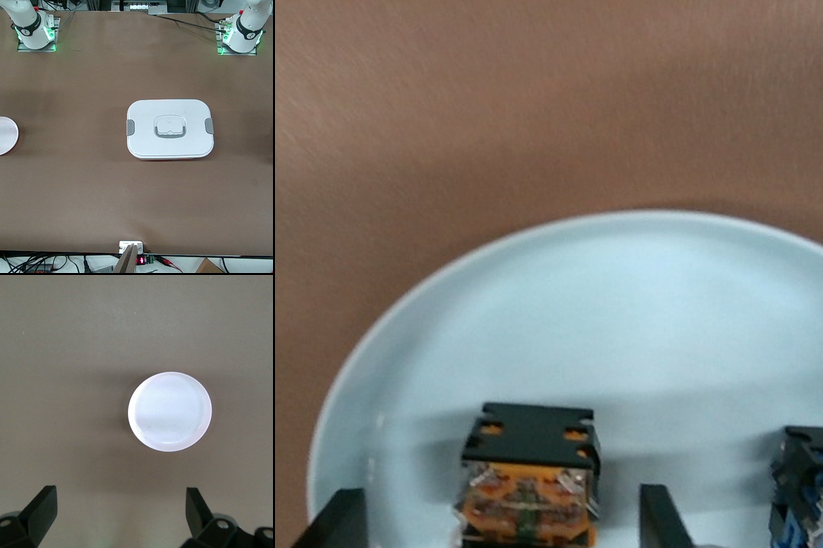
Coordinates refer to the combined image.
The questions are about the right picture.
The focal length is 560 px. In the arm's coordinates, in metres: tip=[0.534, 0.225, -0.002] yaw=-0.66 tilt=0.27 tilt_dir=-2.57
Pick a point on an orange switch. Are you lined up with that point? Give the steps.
Orange switch: pixel (527, 499)
Spot straight below the gripper: (505, 507)
Offset right in the picture ≈ 0.009 m
Offset up in the picture ≈ 0.021 m
Picture right, in the arm's axes = (cos(yaw), sin(yaw)) = (cos(-0.66), sin(-0.66)) = (0.790, -0.613)
Picture up, in the arm's axes = (-sin(yaw), cos(yaw)) = (0.613, 0.790)
Move = offset right * picture right + offset up * picture up = 0.009 * (0.790, -0.613) + 0.021 * (0.613, 0.790) = (0.020, 0.011) m
New position = tip + move = (0.534, 0.225) + (0.020, 0.011) = (0.554, 0.236) m
Distance to move = sqrt(0.020^2 + 0.011^2) = 0.023 m
Lined up (within 0.02 m)? 0.023 >= 0.02, so no
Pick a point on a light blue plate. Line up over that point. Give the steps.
Light blue plate: pixel (653, 318)
Spot straight below the gripper: (505, 507)
Offset right in the picture ≈ 0.040 m
Offset up in the picture ≈ 0.059 m
Picture right, in the arm's axes = (cos(yaw), sin(yaw)) = (cos(-0.66), sin(-0.66)) = (0.790, -0.613)
Picture up, in the arm's axes = (-sin(yaw), cos(yaw)) = (0.613, 0.790)
Move = offset right * picture right + offset up * picture up = 0.040 * (0.790, -0.613) + 0.059 * (0.613, 0.790) = (0.068, 0.022) m
New position = tip + move = (0.534, 0.225) + (0.068, 0.022) = (0.602, 0.247) m
Distance to move = sqrt(0.068^2 + 0.022^2) = 0.071 m
Lined up already (within 0.02 m)? 0.071 >= 0.02, so no
